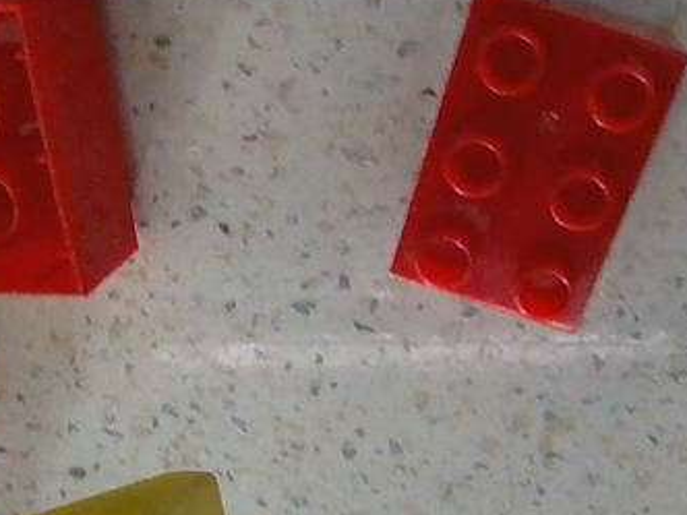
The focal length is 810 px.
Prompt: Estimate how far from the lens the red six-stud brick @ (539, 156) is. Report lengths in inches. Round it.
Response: Somewhere near 5in.

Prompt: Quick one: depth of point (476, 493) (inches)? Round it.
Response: About 7in.

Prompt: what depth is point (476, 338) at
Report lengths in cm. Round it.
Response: 15cm from the camera.

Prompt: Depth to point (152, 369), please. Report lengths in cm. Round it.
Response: Its depth is about 17cm.

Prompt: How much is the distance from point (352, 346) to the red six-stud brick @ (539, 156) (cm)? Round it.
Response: I'd say 6cm.

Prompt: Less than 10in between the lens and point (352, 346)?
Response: Yes.

